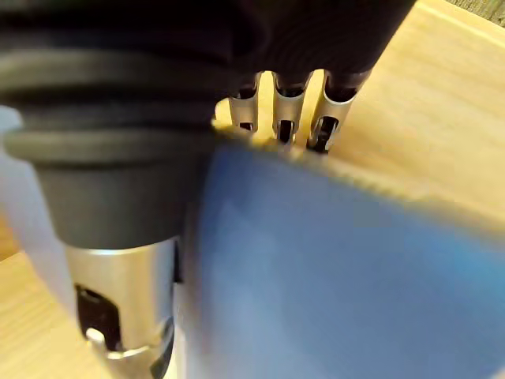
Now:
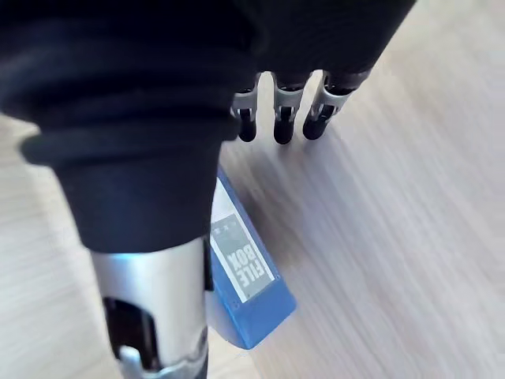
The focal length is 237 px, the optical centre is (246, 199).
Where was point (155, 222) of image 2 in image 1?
on the gripper
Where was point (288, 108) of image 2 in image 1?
moved
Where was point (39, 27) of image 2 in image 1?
on the gripper
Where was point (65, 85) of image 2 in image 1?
on the gripper
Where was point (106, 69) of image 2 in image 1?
on the gripper
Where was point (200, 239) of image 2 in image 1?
on the gripper
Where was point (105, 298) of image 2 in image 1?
on the gripper
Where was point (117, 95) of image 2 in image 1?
on the gripper
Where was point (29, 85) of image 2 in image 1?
on the gripper
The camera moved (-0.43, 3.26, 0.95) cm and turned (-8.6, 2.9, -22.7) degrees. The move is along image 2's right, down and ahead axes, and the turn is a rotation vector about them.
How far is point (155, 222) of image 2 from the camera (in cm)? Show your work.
In image 1: it moves with the camera, so can't triangulate
Estimated depth ~ 5.8 cm
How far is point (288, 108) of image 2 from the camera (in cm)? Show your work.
In image 1: it moved, so can't triangulate
Estimated depth ~ 13.7 cm
